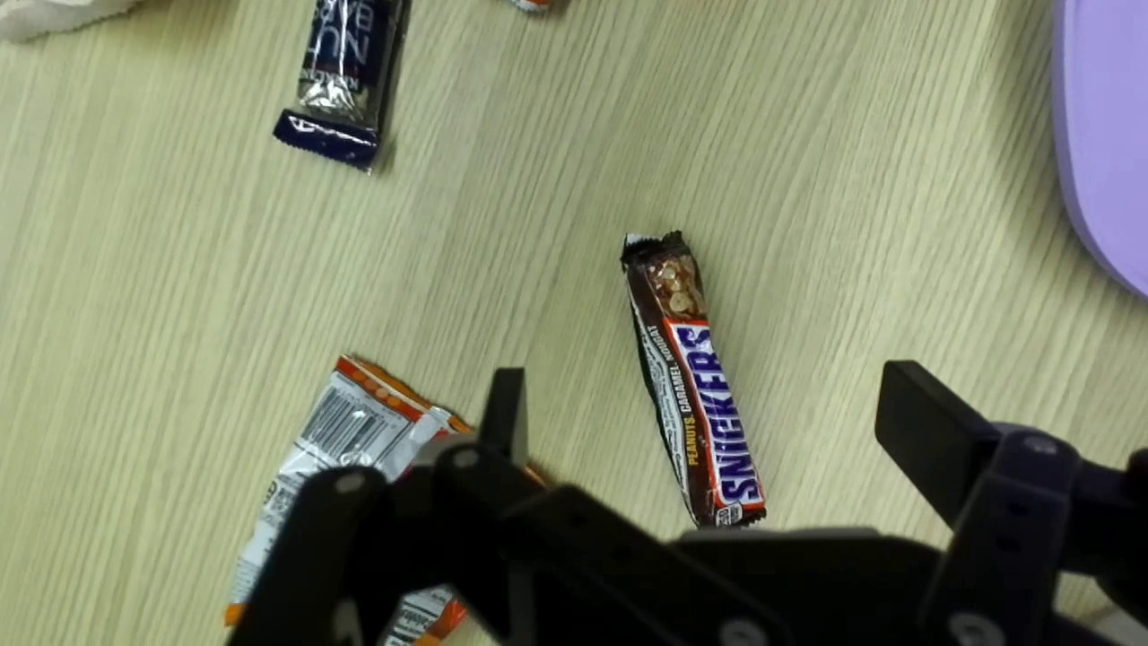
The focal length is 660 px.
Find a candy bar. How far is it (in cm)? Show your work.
Position in the image: (703, 396)
Endpoints: (648, 392), (723, 370)
Size in pixels = sqrt((723 - 648)^2 + (392 - 370)^2) = 78 px
Real size ≈ 3.3 cm
Distance from the camera = focal length * real size / size in pixels = 660 * 3.3 / 78 = 27.9 cm
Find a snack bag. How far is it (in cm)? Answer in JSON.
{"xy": [360, 432], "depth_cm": 27.6}
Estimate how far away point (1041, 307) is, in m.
0.273
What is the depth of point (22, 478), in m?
0.323
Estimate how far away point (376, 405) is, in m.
0.285
